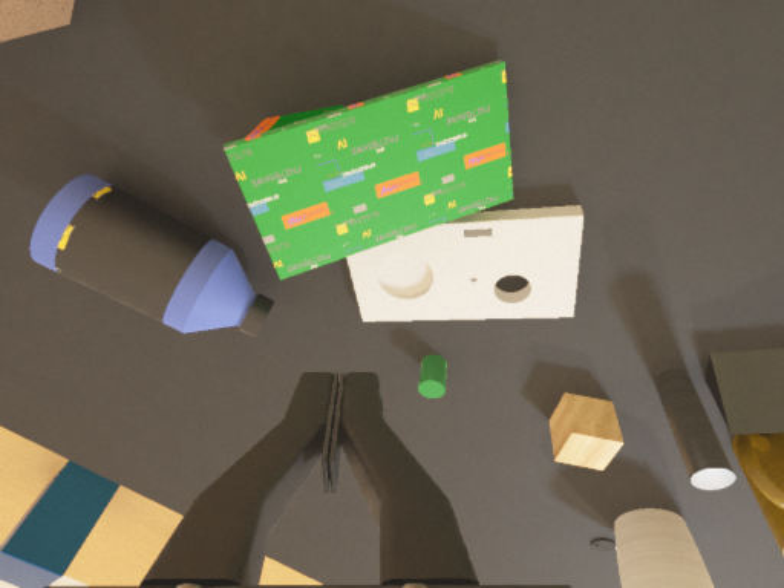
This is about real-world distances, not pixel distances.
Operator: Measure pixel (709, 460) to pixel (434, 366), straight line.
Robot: 19.3 cm.
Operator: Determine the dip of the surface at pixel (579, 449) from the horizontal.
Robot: 0°.
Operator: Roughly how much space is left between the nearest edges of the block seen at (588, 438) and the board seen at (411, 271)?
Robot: 9.5 cm.
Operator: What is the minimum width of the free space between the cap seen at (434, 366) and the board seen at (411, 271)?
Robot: 4.8 cm.
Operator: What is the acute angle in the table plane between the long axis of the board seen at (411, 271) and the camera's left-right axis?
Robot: 9°.
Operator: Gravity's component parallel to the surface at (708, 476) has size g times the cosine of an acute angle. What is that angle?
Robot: 88°.
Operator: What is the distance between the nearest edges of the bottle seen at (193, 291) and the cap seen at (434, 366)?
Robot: 12.9 cm.
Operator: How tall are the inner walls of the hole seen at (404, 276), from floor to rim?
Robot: 0.6 cm.
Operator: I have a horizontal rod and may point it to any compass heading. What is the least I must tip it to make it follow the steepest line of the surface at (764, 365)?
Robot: 59°.
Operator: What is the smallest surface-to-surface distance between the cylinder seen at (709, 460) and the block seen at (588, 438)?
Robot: 3.6 cm.
